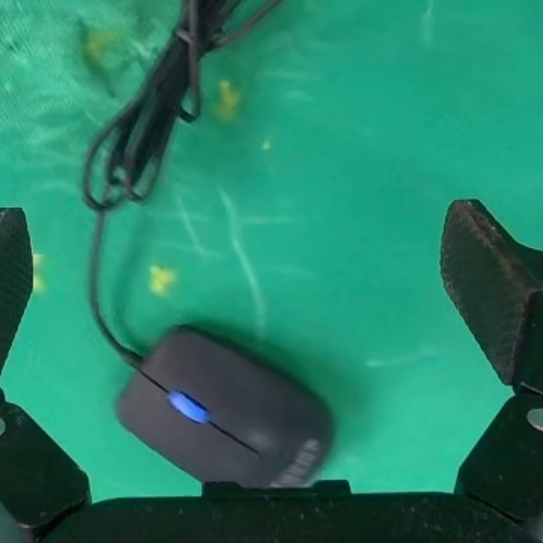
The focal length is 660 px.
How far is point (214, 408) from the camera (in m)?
0.29
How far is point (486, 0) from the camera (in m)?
0.27
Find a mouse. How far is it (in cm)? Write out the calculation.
Position in the image: (226, 403)
Edge pixels: (192, 475), (255, 357)
Span in pixels = sqrt((255 - 192)^2 + (475 - 357)^2) = 134 px
True span ≈ 6.4 cm
Distance = focal length * true span / span in pixels = 660 * 6.4 / 134 = 31.5 cm
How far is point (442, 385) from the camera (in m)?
0.35
